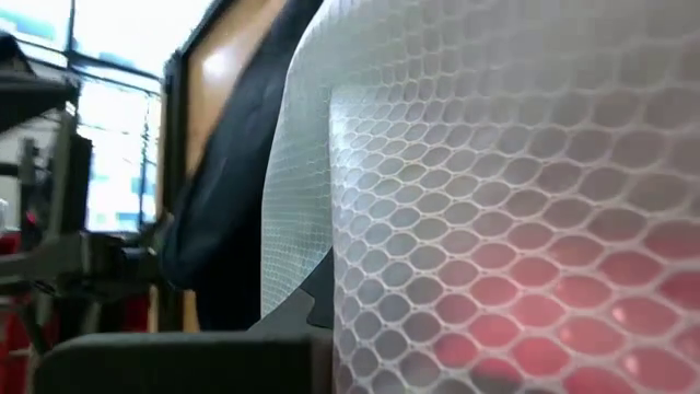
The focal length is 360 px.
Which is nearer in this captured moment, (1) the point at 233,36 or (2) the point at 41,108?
(2) the point at 41,108

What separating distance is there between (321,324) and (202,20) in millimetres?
594

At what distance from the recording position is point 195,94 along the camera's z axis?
0.573m

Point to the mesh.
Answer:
(361,286)

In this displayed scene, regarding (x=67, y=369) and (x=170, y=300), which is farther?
(x=170, y=300)

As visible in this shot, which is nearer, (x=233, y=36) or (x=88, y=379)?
(x=88, y=379)

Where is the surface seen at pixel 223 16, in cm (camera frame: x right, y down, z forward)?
(-18.3, -26.1, 50.8)

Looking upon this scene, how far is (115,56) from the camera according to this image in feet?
8.987

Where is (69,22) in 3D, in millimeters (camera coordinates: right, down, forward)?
(-2049, -1281, 2557)

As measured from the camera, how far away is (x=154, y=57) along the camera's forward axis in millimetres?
2923

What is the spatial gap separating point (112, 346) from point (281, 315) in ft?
0.103

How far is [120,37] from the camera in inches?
109.52

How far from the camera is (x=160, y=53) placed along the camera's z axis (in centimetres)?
295.2

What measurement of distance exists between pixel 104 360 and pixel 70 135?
1.030m

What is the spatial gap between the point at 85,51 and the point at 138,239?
2.886 meters

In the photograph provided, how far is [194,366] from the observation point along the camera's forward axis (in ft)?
0.115

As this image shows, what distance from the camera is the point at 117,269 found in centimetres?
48.2

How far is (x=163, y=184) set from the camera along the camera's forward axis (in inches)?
23.50
